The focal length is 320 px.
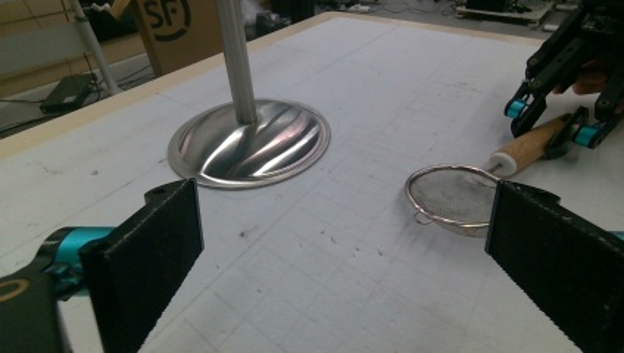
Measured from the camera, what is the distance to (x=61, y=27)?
144.6cm

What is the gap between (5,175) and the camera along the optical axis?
0.880 feet

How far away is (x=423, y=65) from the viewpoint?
0.422 meters

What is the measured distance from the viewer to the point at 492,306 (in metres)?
0.167

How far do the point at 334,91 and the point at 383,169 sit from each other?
5.84 inches

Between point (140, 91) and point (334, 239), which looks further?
point (140, 91)

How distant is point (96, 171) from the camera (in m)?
0.269

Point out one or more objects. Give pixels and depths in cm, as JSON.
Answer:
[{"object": "strainer", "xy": [451, 197], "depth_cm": 23.0}]

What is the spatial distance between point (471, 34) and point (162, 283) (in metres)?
0.624

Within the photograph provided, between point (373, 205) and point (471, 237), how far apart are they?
2.60 inches

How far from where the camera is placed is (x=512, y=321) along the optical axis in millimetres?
161

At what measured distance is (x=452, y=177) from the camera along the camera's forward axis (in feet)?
0.814

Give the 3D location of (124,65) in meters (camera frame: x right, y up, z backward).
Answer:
(-1.292, 0.765, -2.181)

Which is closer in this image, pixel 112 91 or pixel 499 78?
pixel 499 78

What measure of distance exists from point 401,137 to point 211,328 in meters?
0.217

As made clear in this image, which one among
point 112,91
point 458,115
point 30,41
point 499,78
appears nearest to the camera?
point 458,115

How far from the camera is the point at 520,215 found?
0.079 m

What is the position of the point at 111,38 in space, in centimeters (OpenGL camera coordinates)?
(-136.8, 93.6, -215.4)
